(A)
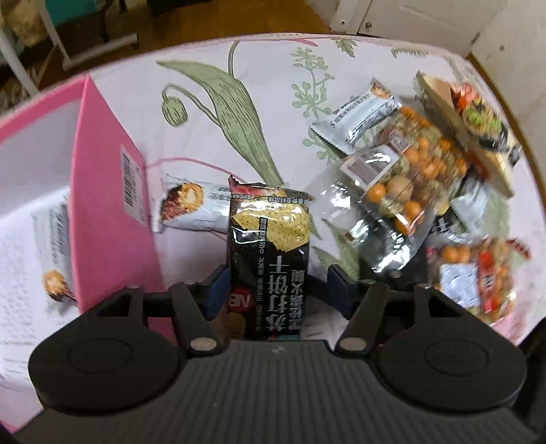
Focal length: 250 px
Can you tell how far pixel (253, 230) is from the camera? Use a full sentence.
In camera coordinates, pixel (253, 230) has a depth of 6 in.
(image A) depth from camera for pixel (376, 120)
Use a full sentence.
Pixel (376, 120) appears at a camera distance of 9 in.
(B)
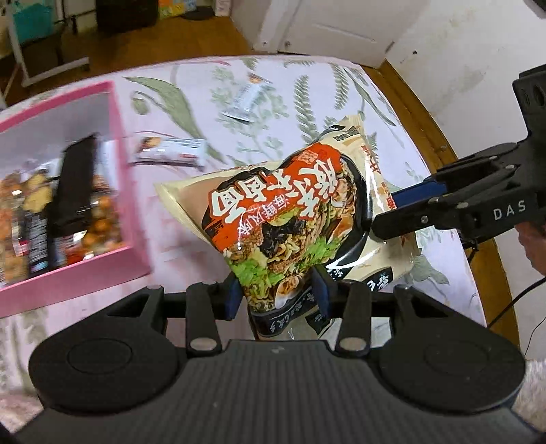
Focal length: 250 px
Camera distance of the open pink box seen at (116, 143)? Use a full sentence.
The camera sees the open pink box seen at (116, 143) at a depth of 8 in.
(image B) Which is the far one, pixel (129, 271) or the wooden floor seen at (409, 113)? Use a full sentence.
Of the two, pixel (129, 271) and the wooden floor seen at (409, 113), the farther is the wooden floor seen at (409, 113).
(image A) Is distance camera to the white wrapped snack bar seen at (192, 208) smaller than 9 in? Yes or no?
yes
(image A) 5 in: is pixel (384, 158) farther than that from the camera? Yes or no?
yes
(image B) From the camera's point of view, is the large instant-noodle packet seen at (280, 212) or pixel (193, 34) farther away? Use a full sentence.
Checking pixel (193, 34) against the large instant-noodle packet seen at (280, 212), the farther from the camera turns out to be pixel (193, 34).
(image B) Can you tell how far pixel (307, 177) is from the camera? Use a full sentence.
From the look of it, pixel (307, 177) is 6 in from the camera.
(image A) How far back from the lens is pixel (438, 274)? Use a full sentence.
The camera sees pixel (438, 274) at a depth of 7 in.
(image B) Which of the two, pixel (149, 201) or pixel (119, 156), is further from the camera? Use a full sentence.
Of the pair pixel (149, 201) and pixel (119, 156), the one farther out is pixel (149, 201).
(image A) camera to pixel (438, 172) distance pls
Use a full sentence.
Pixel (438, 172) appears at a camera distance of 7 in.
